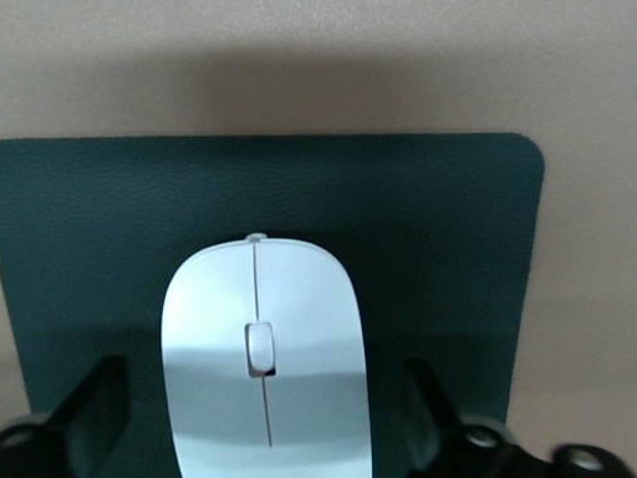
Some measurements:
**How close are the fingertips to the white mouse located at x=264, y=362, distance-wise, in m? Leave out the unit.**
0.033

